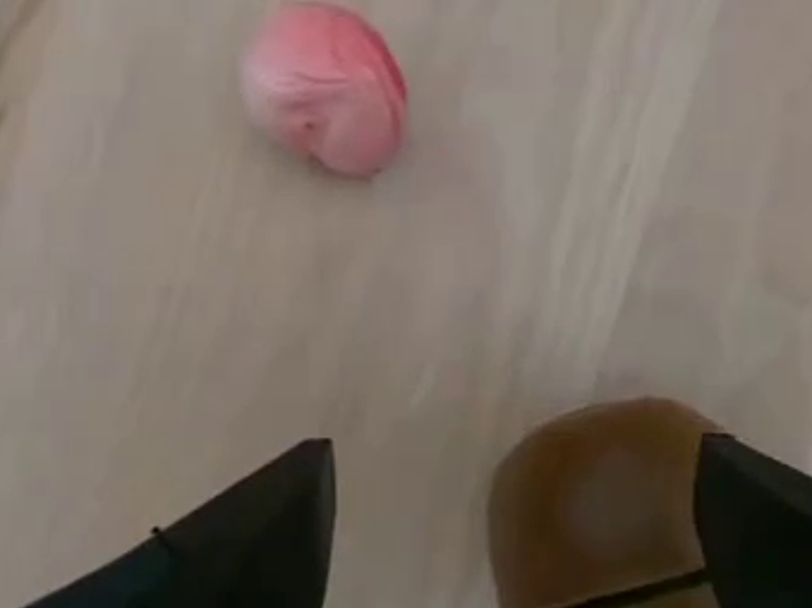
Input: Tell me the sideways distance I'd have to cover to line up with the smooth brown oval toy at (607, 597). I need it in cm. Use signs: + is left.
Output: -1.7
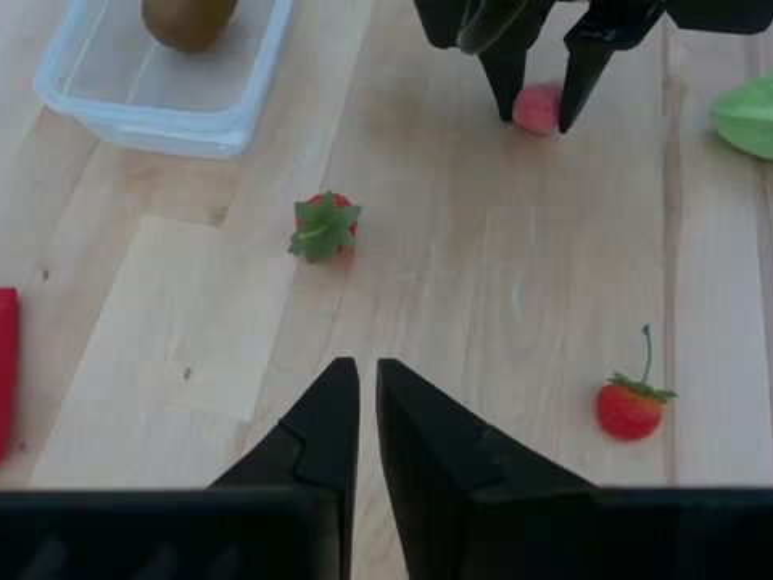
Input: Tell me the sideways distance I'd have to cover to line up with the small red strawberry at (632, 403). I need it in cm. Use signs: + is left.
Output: -12.4
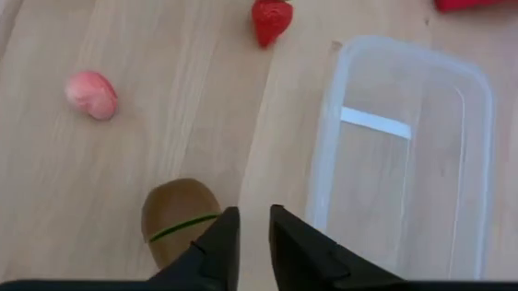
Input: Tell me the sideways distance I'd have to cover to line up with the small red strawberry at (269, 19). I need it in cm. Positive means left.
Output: -2.3
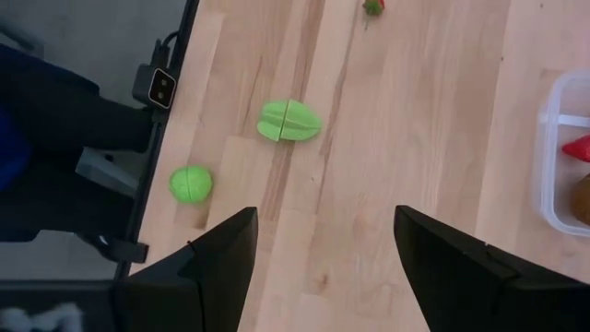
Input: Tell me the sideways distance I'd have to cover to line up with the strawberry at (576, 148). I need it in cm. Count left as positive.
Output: -30.4
